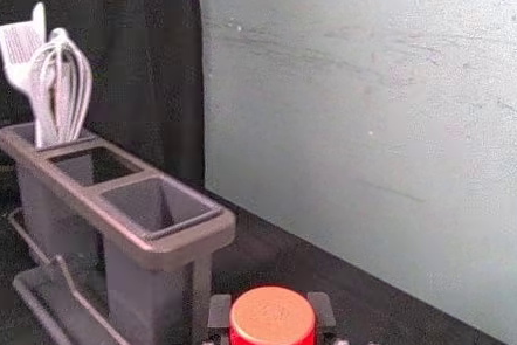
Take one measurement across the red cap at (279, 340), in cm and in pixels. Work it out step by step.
Real size ~ 2.3 cm
Edges: (231, 340), (314, 340)
Apparent size = 314 - 231 = 83 px
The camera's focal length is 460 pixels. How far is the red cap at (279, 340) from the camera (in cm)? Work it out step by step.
Distance from the camera = focal length * real size / apparent size = 460 * 2.3 / 83 = 12.7 cm
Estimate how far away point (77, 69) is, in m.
0.361
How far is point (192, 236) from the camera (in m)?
0.242
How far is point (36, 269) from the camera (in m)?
0.437
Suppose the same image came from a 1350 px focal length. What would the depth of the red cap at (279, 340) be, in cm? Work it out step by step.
Distance from the camera = focal length * real size / apparent size = 1350 * 2.3 / 83 = 37.4 cm
